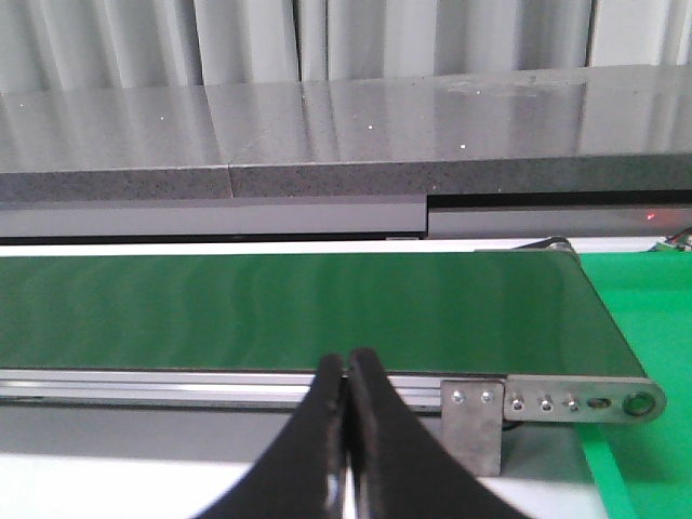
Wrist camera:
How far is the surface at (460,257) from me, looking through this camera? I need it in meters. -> Depth: 0.423 meters.
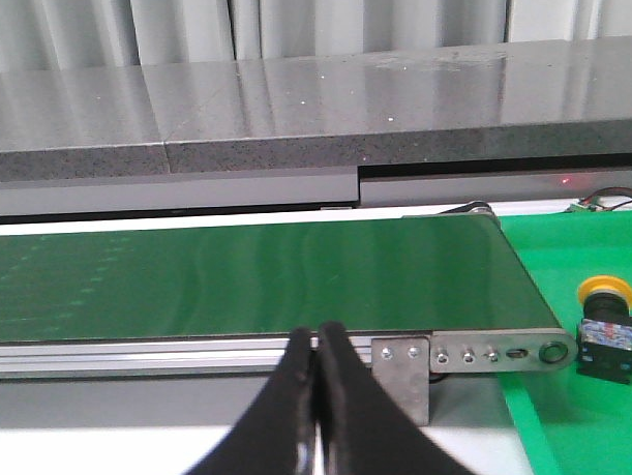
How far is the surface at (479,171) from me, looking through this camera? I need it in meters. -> Depth: 0.602 meters.
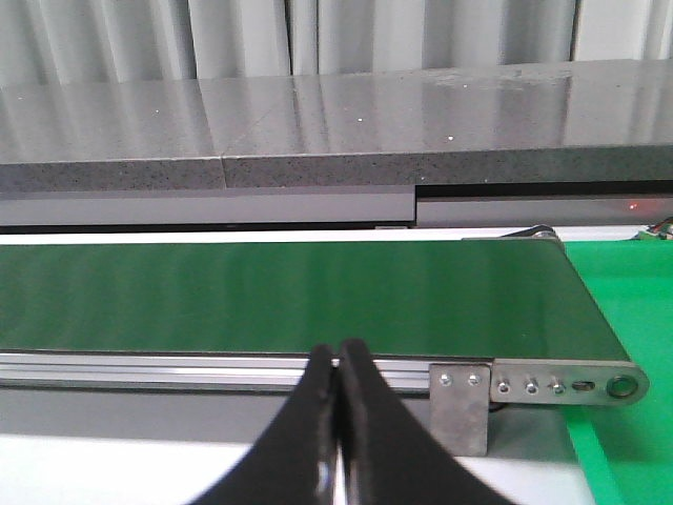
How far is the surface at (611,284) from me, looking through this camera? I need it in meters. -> Depth: 0.475 meters.
